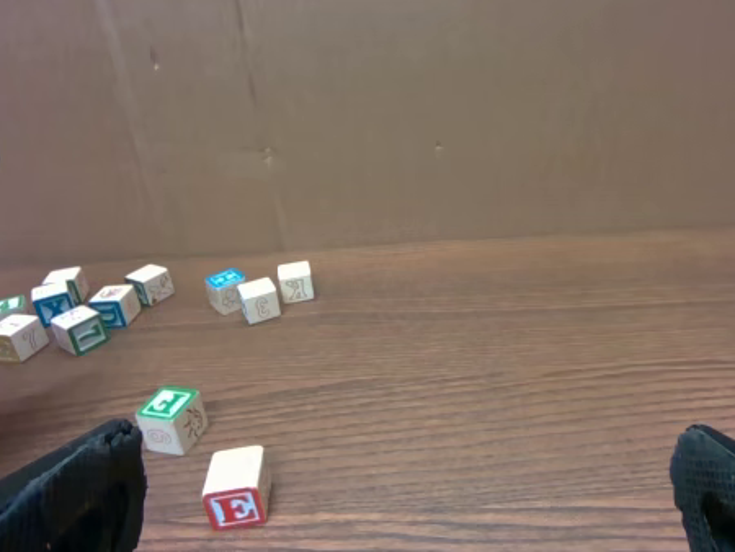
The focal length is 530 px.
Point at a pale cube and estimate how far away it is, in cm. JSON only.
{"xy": [258, 301], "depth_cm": 48.3}
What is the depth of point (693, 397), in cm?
36.6
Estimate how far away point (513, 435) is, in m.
0.35
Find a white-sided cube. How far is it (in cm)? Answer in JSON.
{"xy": [237, 485], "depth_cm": 28.6}
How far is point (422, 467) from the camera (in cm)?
32.7
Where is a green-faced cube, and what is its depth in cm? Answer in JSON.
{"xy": [172, 415], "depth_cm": 33.9}
